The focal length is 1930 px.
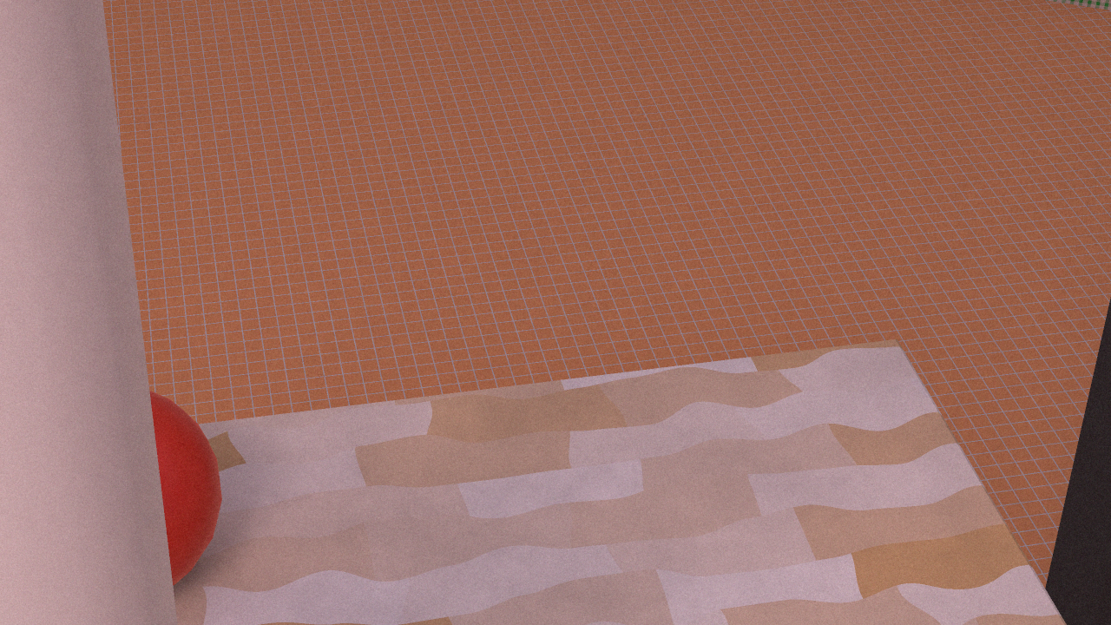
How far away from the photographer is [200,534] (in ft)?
2.246

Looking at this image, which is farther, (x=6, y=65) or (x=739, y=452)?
(x=739, y=452)

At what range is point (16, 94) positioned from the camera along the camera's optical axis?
0.903 feet

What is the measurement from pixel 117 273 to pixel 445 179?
205.6 centimetres

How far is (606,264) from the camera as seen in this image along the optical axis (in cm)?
221.9

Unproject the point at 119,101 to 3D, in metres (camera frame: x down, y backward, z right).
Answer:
(-0.274, -2.504, -0.565)

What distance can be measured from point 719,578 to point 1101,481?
897 millimetres

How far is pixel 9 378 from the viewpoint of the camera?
299 mm

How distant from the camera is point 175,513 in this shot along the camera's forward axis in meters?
0.671

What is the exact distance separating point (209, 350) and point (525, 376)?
342 mm

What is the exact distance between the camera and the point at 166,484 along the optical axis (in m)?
0.669

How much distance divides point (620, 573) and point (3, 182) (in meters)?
0.470

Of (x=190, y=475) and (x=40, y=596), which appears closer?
(x=40, y=596)

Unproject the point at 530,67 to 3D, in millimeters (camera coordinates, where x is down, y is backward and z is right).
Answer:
(-329, -2593, -33)

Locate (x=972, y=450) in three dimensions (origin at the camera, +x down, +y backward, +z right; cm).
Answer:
(14.0, -195.9, 42.3)

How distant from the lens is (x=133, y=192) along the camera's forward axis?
2.328 metres

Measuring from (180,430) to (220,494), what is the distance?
0.031 meters

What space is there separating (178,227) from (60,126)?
6.618 feet

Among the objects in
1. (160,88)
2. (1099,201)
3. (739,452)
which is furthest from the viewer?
(160,88)

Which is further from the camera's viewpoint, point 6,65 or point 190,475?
point 190,475

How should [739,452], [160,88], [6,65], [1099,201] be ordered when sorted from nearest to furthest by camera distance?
[6,65] < [739,452] < [1099,201] < [160,88]

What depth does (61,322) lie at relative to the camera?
0.987 ft

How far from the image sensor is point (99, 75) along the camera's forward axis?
294 millimetres
